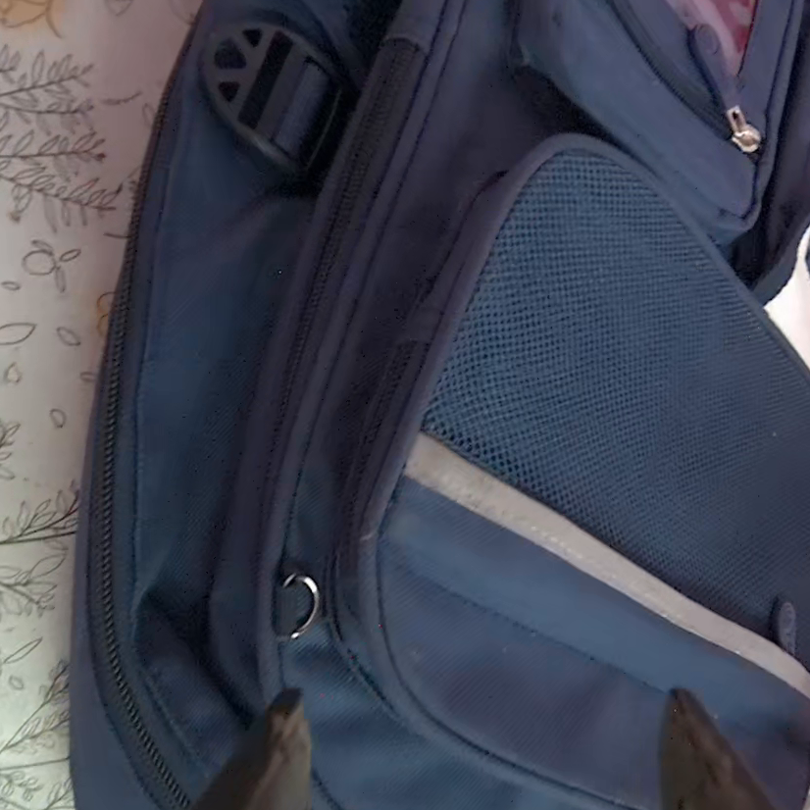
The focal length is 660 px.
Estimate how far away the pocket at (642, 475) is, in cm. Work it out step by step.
True size: about 15.6 cm
Edges: (535, 786), (719, 255)
Size in the image = sqrt((719 - 535)^2 + (786 - 255)^2) = 562 px
Distance from the camera = focal length * true size / size in the image = 660 * 15.6 / 562 = 18.3 cm
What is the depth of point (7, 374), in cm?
17.6
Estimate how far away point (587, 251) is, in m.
0.188
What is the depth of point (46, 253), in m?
0.179
